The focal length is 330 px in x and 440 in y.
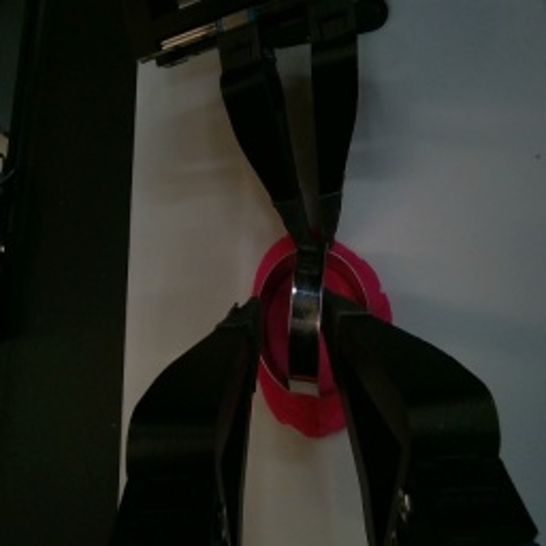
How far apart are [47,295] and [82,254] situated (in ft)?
0.10

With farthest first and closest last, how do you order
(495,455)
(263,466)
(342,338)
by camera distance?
(263,466) → (342,338) → (495,455)

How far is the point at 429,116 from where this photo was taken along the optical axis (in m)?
0.20

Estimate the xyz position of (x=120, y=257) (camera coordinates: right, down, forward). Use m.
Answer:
(-0.103, -0.008, 0.225)

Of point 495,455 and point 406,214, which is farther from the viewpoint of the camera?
point 406,214

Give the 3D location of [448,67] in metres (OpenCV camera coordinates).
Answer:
(0.109, -0.095, 0.204)

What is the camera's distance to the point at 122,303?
220 mm

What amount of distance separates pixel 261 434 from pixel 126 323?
4.03 inches

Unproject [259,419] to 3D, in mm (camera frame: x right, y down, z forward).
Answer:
(-8, 64, 194)

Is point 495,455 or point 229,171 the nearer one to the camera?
point 495,455

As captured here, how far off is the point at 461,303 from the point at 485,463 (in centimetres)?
13.0

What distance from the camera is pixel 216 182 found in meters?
0.22

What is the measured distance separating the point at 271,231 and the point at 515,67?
162 millimetres

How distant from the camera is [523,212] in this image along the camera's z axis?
185mm

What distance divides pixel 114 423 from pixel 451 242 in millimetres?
220

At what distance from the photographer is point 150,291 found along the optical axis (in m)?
0.22

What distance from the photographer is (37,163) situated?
0.25 m

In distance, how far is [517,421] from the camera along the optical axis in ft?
0.56

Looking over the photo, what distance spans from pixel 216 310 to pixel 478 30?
0.680 ft

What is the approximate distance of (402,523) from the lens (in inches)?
3.05

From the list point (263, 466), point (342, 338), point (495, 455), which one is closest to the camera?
point (495, 455)

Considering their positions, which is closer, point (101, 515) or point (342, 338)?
point (342, 338)

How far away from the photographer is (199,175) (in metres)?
0.22
